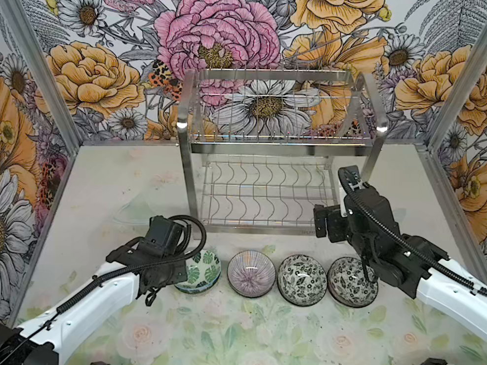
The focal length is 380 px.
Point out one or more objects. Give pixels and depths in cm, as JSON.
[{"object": "black white floral bowl", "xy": [302, 279], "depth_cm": 90.1}, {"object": "purple striped bowl", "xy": [251, 273], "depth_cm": 91.3}]
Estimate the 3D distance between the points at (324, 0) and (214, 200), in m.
0.583
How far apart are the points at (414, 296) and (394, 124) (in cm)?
81.0
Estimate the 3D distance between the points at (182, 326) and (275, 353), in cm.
21.7
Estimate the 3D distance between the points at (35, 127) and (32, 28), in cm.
25.4
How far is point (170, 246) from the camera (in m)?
0.701
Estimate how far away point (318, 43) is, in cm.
100.6
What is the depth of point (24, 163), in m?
0.968
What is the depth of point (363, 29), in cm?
98.5
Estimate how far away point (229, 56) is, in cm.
103.1
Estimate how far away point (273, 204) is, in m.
1.031
